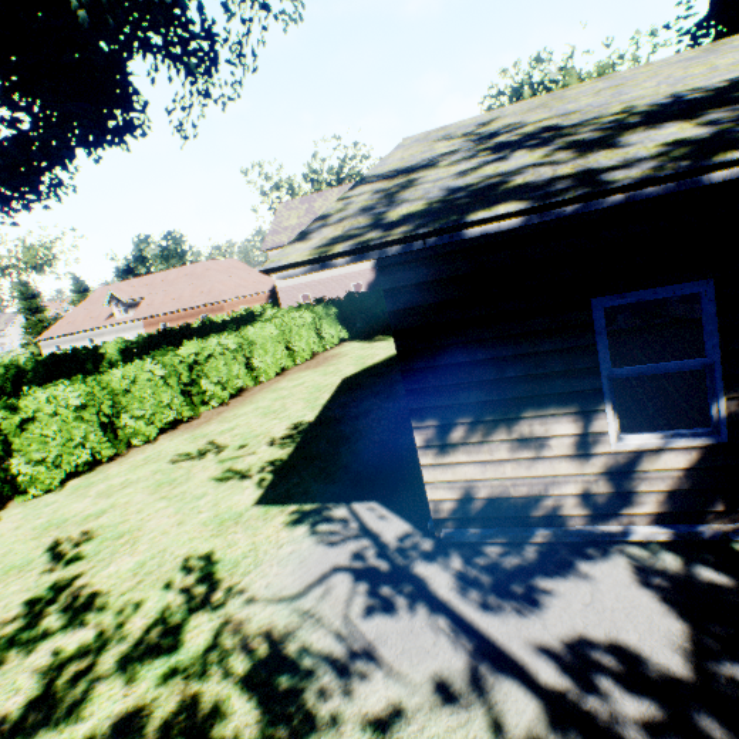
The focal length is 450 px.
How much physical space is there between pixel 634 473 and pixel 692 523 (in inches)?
29.9

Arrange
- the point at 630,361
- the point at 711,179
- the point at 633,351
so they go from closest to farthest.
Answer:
1. the point at 711,179
2. the point at 630,361
3. the point at 633,351

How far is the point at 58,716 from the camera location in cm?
460

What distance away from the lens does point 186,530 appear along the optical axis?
7.59m

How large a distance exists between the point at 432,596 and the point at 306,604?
1418mm

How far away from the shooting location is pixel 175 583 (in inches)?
246

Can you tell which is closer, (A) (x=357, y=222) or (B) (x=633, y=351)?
(A) (x=357, y=222)

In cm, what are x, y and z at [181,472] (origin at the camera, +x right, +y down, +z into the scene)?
(-407, 221, 1030)

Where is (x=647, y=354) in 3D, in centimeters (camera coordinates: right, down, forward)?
(655, -37, 1033)

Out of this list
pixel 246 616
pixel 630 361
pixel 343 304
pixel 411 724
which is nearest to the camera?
pixel 411 724

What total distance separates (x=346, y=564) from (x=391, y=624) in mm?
1212

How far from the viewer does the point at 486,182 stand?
13.1 feet

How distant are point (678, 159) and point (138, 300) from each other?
173ft

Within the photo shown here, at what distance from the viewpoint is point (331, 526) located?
663 cm

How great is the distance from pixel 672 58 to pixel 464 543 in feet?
27.9

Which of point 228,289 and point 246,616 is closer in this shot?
point 246,616

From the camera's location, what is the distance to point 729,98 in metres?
3.81

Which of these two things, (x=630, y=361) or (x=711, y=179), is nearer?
(x=711, y=179)

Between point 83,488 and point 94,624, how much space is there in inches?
233

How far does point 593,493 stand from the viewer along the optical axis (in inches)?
190

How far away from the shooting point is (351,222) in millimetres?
4348

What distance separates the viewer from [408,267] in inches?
190

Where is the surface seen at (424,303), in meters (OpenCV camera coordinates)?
(0.60, -0.73, 4.87)
